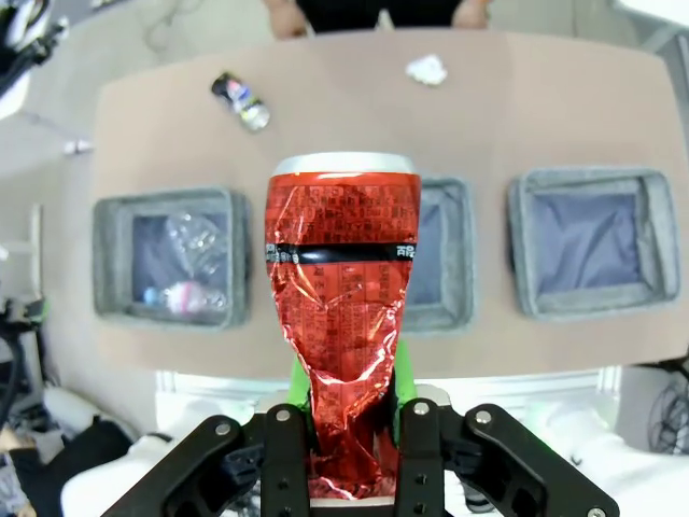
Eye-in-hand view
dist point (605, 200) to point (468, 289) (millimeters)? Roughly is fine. 301
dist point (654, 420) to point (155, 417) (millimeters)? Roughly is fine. 2364
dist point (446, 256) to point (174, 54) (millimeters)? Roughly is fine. 1754
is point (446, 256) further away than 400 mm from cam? Yep
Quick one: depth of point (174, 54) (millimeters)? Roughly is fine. 1619
